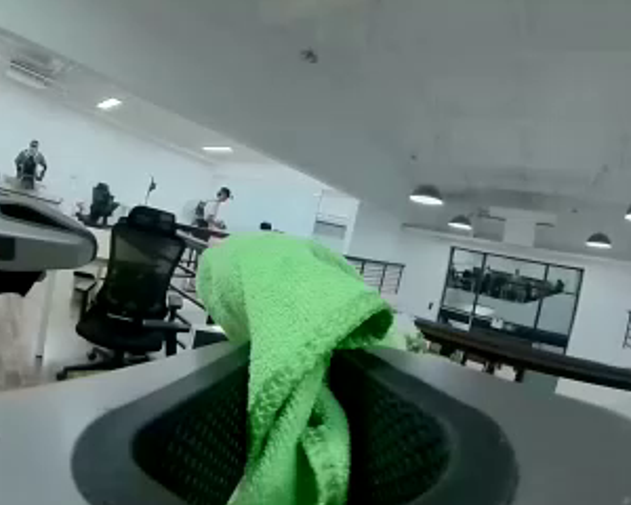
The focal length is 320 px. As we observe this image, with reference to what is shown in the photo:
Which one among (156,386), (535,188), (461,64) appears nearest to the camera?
(156,386)

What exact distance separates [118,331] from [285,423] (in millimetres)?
2102

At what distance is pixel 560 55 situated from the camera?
94.55 inches

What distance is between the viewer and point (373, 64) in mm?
3304

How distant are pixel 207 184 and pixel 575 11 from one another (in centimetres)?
597.6

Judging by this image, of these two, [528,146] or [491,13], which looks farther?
[528,146]

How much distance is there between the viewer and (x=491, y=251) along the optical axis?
6.530m

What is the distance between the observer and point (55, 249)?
201mm

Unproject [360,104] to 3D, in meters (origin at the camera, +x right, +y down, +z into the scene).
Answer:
(0.666, -2.087, 4.171)

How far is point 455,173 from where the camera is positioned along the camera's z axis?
17.866ft

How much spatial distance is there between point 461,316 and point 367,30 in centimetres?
638.1

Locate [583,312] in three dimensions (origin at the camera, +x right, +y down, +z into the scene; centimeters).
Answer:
(543.3, 143.3, 554.9)

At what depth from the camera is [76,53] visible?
2.028 metres

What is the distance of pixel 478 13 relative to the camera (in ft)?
7.435

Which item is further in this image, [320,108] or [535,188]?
[535,188]

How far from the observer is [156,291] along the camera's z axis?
6.898 feet

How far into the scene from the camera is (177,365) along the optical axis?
0.085 m

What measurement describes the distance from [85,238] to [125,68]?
124.16 inches

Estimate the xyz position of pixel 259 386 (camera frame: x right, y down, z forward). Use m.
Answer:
(-0.015, 0.038, 0.089)

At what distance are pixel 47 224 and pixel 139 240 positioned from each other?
6.952 feet

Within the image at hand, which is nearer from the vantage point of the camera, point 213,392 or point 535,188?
point 213,392

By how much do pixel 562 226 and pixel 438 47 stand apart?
472.1 centimetres

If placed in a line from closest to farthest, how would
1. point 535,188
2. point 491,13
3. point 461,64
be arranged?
point 491,13, point 461,64, point 535,188
